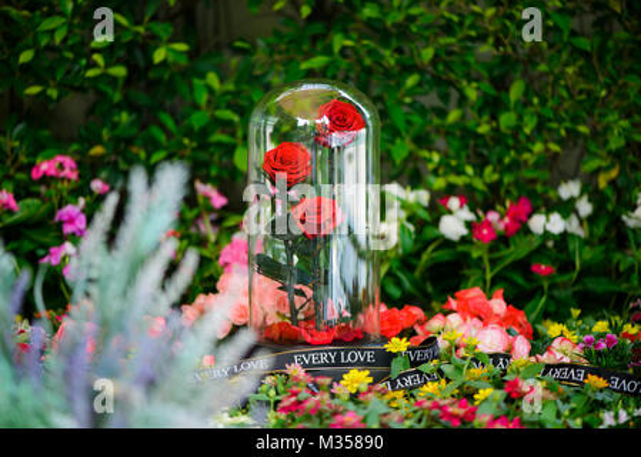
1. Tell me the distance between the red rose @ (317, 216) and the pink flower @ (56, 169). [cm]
approx. 52.1cm
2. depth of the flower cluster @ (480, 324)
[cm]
approx. 98.6cm
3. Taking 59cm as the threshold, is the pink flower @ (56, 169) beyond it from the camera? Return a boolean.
true
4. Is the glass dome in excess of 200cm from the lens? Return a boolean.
false
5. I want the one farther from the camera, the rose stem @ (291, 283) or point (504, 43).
point (504, 43)
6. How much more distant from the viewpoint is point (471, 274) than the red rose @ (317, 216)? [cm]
approx. 33.4cm
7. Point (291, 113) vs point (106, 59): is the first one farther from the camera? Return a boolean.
false
